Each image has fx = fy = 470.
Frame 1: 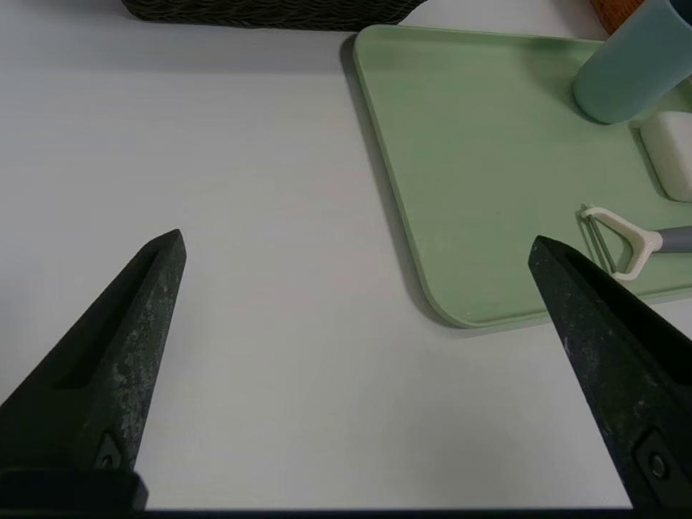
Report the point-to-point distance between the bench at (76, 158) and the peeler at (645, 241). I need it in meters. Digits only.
0.422
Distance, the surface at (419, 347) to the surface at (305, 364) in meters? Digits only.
0.076
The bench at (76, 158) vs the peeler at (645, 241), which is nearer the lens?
bench
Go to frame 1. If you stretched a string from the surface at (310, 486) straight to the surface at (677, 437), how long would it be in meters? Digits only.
0.212
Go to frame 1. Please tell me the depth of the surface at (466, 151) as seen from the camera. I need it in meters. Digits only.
0.382
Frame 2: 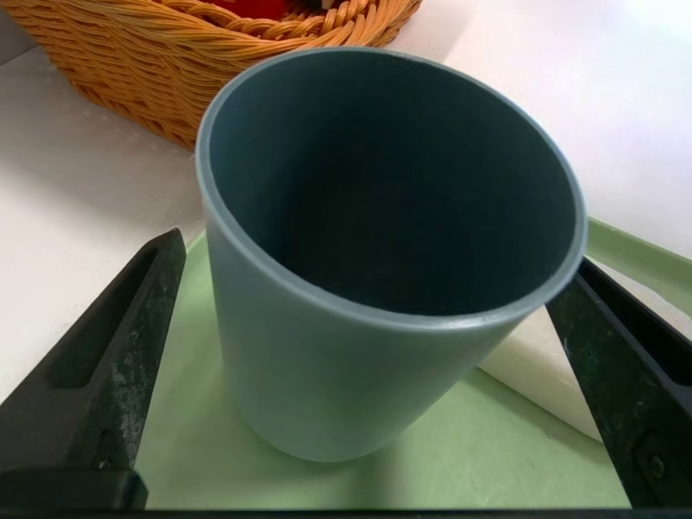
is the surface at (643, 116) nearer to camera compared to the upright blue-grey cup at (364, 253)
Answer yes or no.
No
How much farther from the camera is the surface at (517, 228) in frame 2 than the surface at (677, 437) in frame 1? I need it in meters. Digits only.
0.029
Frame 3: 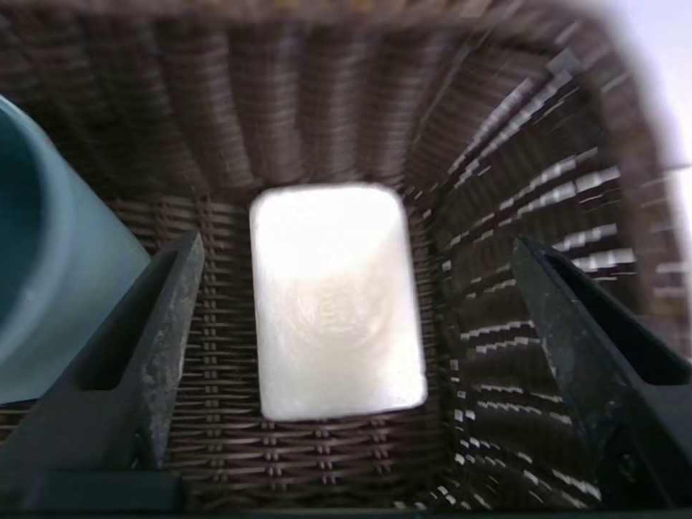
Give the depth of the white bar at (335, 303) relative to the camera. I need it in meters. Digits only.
0.172
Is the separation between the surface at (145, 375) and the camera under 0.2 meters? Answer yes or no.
Yes
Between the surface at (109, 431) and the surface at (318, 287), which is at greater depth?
surface at (318, 287)
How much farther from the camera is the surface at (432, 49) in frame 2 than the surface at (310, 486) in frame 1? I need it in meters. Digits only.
0.082
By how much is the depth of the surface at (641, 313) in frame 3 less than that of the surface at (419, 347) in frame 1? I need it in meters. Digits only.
0.182
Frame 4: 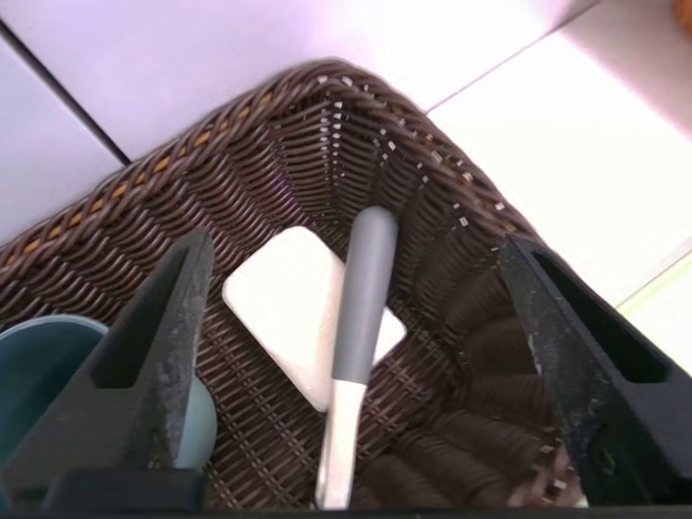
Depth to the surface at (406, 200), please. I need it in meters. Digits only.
0.218
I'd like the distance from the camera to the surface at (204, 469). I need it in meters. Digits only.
0.241
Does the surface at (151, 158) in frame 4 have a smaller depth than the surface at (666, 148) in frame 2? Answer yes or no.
Yes
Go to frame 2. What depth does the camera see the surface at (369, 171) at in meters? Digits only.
0.124
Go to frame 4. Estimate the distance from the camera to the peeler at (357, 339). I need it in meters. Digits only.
0.222
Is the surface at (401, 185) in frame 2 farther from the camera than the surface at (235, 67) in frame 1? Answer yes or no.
No
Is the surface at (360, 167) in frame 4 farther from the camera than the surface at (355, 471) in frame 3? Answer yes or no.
Yes
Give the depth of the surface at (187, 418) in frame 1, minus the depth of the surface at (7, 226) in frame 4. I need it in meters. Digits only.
0.061
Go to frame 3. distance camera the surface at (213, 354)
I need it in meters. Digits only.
0.195
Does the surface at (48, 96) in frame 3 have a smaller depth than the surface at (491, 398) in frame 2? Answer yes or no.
Yes
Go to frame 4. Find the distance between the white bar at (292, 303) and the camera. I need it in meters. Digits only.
0.237
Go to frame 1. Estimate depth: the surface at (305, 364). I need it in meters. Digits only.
0.274
